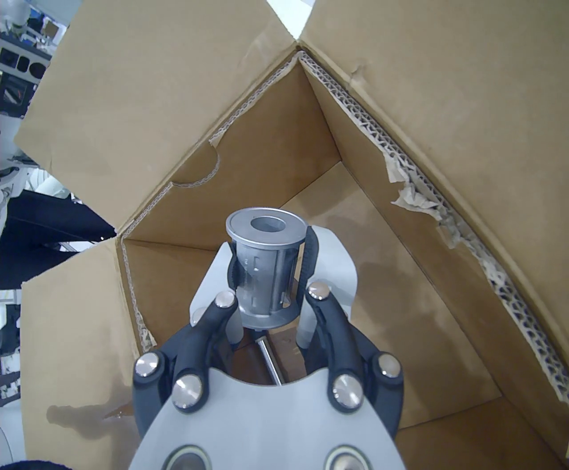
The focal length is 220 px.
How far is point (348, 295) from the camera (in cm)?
9.2
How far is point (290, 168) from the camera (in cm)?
23.2
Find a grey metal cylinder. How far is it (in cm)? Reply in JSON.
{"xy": [266, 249], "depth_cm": 10.5}
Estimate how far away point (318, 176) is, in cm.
27.6
